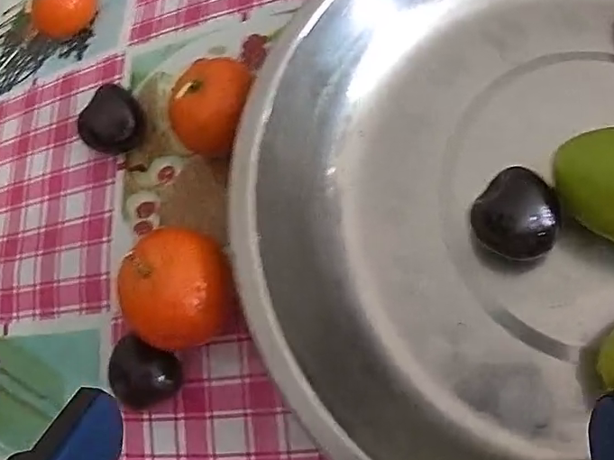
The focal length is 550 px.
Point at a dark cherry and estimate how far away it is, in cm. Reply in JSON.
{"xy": [517, 211], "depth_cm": 15.6}
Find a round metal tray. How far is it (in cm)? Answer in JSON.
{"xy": [446, 60], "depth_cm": 19.7}
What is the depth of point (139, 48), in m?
0.235
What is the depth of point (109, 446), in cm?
9.7
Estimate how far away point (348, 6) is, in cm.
18.3
